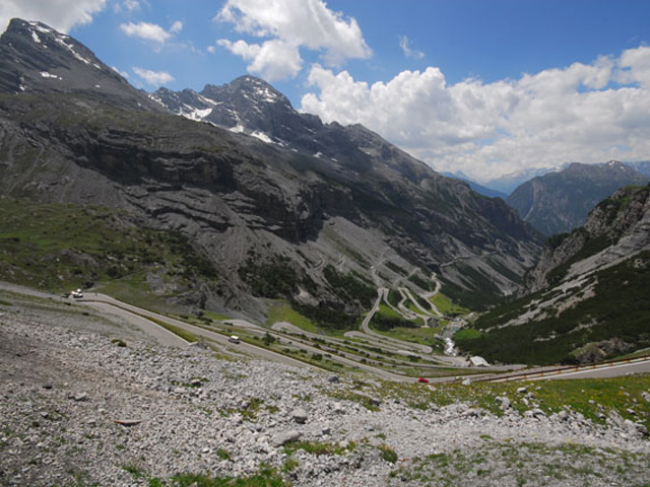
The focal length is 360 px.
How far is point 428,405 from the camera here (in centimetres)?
3178

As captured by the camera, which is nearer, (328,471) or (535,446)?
(328,471)

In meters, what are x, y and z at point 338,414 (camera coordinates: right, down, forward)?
(1.00, 12.53, 26.66)

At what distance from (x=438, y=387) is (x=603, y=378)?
1712 centimetres

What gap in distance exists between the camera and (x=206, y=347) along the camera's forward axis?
1817 inches

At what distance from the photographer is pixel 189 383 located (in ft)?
87.5

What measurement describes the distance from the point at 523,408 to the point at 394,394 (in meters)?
10.8

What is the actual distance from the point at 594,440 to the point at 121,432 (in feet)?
101

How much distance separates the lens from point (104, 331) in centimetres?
4306

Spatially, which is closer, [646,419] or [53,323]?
[646,419]

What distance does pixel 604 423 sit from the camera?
29.1m

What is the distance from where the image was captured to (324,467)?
19.0 meters

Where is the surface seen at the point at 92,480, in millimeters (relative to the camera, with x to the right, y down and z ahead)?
(-9199, 9400, 14430)

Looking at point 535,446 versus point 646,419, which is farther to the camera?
point 646,419

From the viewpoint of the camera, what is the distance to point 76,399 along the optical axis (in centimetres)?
1919

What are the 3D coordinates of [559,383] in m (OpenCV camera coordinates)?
(24.46, 14.59, 38.03)

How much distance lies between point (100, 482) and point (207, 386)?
12.6 m

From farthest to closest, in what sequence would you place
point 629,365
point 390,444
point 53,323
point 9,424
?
1. point 629,365
2. point 53,323
3. point 390,444
4. point 9,424

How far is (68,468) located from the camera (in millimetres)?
14547

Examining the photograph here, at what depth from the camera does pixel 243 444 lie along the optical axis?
19781 mm

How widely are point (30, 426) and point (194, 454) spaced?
7129mm

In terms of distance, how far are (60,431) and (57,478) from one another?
3.01 metres

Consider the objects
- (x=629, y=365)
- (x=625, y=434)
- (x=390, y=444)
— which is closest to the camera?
(x=390, y=444)
